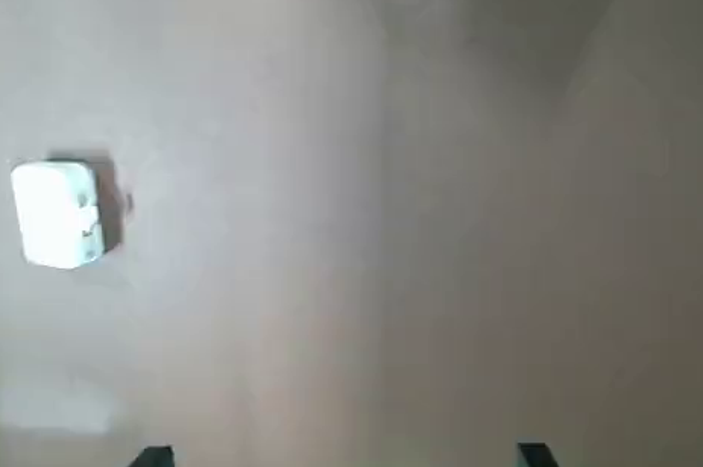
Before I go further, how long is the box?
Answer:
115 mm
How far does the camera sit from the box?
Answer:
607 mm
